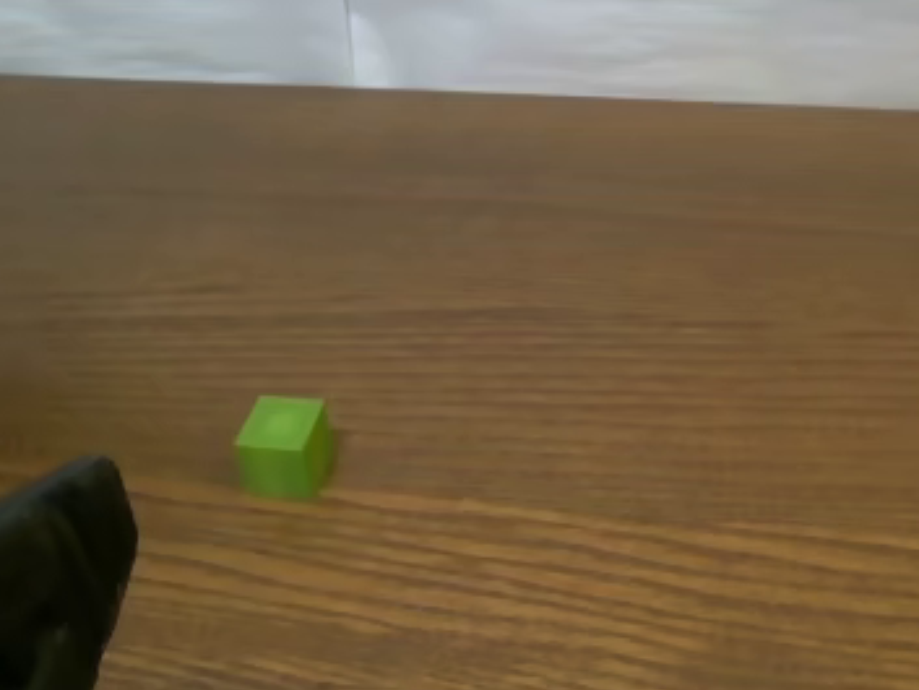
[request] Do you know how far the fingertips are from the green cube, in cm? Round it.
[reply] 23cm
